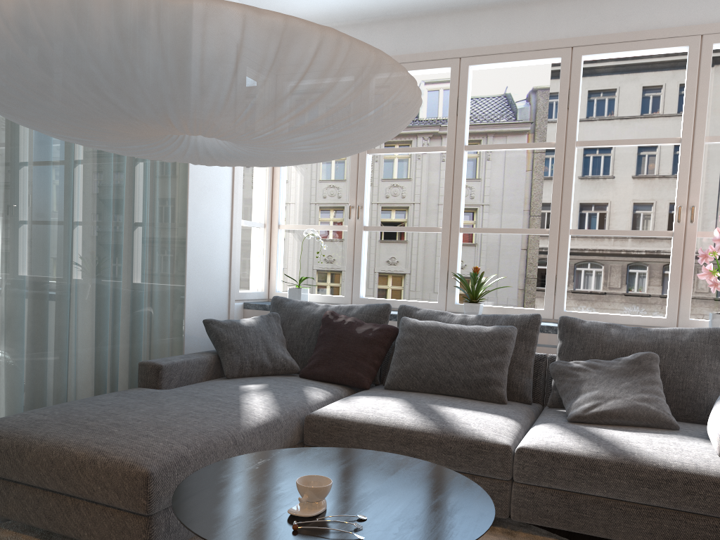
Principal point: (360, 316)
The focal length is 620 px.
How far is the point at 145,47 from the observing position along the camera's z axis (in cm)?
139

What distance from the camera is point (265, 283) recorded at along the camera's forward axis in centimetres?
463

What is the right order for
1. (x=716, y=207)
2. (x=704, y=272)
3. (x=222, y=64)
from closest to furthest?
1. (x=222, y=64)
2. (x=704, y=272)
3. (x=716, y=207)

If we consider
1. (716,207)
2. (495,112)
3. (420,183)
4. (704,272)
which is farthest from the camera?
(420,183)

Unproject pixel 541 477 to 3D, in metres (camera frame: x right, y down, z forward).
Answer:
(0.71, 0.63, 2.44)

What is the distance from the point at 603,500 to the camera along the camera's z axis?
93.1 inches

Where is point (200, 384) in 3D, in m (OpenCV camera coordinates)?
(-0.84, 0.36, 3.28)

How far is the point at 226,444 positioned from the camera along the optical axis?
236cm

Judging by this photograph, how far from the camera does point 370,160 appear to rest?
39.6 metres

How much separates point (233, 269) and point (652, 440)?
2796 millimetres

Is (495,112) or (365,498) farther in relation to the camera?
(495,112)

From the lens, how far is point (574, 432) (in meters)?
2.63

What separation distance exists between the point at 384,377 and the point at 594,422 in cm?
122

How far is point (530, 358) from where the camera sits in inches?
130

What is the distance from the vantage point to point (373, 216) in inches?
2521

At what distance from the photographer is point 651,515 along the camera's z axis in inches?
90.2

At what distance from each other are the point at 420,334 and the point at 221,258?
5.01ft

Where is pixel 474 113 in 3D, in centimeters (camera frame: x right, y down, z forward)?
(1087, -1922, 5880)

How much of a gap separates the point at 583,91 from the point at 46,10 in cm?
6042

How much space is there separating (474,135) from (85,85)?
6101cm

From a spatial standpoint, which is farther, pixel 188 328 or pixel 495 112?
pixel 495 112

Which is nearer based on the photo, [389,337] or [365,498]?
[365,498]

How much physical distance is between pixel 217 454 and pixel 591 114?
195 feet
